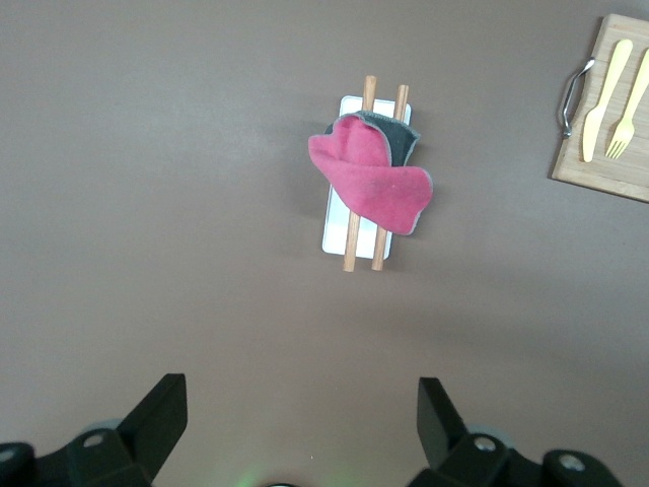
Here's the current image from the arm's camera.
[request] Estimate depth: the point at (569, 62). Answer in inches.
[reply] 22.9 inches, roughly.
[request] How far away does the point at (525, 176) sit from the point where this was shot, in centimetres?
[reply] It's about 60.6 centimetres away.
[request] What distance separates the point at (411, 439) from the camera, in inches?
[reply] Maybe 26.6 inches.
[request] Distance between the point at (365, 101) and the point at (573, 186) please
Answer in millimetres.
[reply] Around 369 millimetres.
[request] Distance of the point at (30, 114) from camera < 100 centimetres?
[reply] yes
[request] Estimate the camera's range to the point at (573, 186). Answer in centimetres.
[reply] Looks like 60.6 centimetres.
